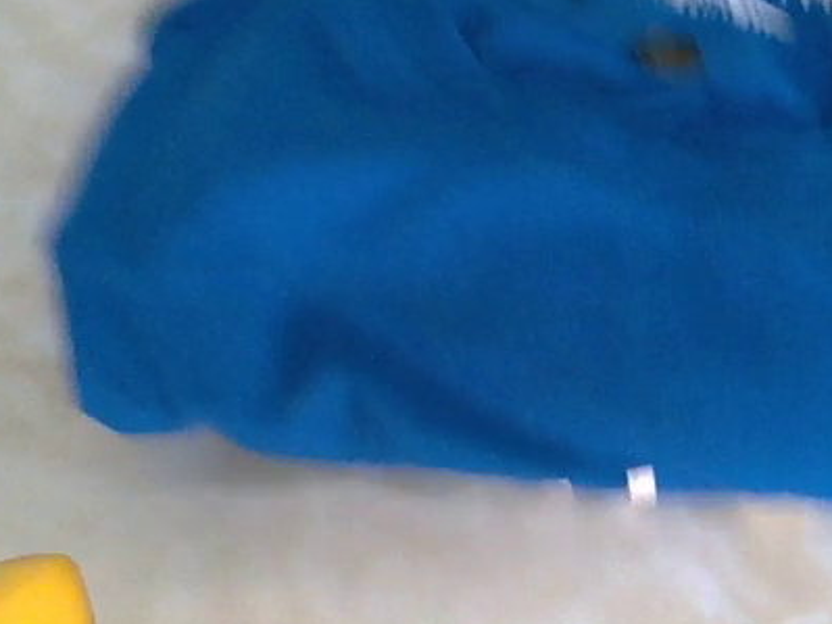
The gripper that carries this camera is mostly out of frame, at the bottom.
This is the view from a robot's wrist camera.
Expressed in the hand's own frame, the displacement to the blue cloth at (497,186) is zero centimetres left, one centimetre up and eleven centimetres forward.
